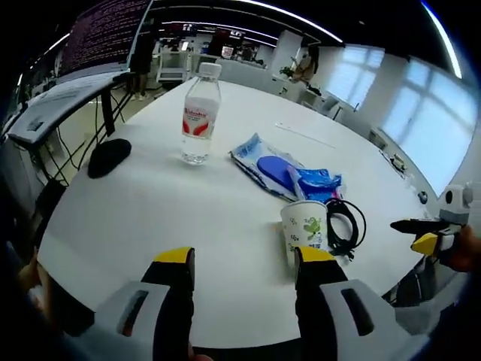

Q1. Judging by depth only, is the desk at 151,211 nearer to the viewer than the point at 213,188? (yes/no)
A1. yes

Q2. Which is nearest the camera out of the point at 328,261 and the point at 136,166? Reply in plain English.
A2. The closer one is the point at 328,261.

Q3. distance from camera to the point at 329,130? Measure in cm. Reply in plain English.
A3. Looks like 77.1 cm.

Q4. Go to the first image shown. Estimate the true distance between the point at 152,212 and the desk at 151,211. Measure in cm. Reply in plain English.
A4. Looks like 0.5 cm.

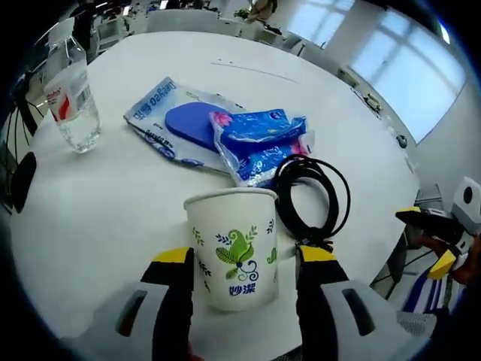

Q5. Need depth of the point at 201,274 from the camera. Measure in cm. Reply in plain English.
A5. The point at 201,274 sits about 9.3 cm away.

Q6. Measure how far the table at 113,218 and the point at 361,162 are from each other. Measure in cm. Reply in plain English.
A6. Best guess: 47.7 cm.

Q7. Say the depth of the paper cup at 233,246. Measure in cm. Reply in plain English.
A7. Approximately 8.7 cm.

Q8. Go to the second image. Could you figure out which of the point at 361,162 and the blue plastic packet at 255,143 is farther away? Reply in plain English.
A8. The point at 361,162, by depth.

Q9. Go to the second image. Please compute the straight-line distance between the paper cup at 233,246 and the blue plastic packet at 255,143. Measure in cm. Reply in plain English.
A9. I get 11.3 cm.

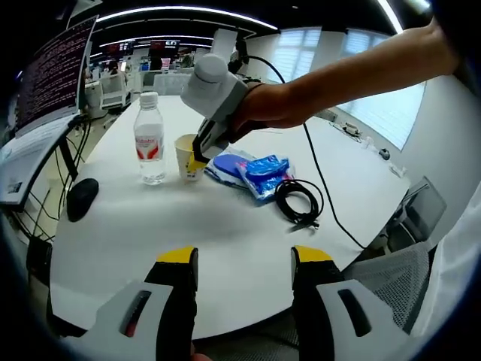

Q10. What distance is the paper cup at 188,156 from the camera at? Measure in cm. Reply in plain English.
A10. About 27.0 cm from the camera.

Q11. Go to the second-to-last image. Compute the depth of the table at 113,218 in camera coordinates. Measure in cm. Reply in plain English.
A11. 11.2 cm.

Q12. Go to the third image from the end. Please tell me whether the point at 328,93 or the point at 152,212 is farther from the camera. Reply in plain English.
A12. Farther: the point at 328,93

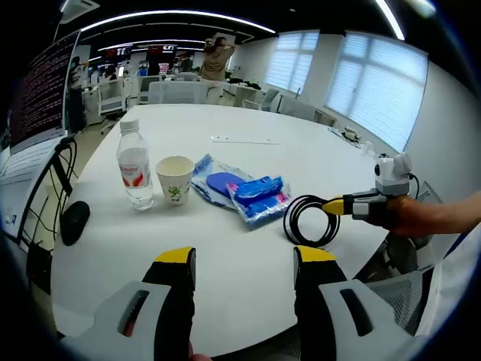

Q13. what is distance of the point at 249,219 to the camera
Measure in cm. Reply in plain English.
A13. That's 28.7 cm.

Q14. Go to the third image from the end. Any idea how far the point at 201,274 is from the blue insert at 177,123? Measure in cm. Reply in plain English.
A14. Looks like 16.9 cm.

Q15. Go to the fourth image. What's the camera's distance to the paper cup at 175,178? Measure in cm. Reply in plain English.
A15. It's roughly 24.7 cm from the lens.

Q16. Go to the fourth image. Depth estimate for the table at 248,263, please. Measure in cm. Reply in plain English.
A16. It's about 23.7 cm away.

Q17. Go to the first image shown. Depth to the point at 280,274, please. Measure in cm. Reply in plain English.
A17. It's 17.9 cm away.

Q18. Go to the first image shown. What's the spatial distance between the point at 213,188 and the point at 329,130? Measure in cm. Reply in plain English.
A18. Close to 79.1 cm.

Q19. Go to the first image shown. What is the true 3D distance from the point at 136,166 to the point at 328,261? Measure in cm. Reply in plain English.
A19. About 29.9 cm apart.

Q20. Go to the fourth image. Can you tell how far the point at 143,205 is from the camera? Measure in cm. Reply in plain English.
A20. Looks like 25.8 cm.

